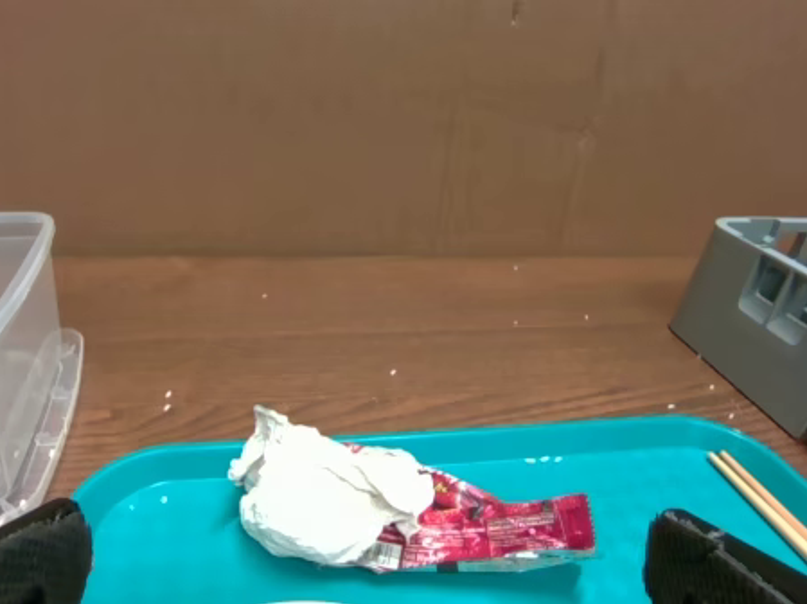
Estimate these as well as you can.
> Is the red wrapper left or right of the robot hand?
Right.
> How much distance separates the camera from the crumpled tissue? (Unit: mm)
Approx. 272 mm.
> Do I correct left or right to get aligned with the crumpled tissue?
Left.
> From the fingertips, how far forward (along the gripper axis) is the red wrapper? (Unit: mm)
Approx. 138 mm.
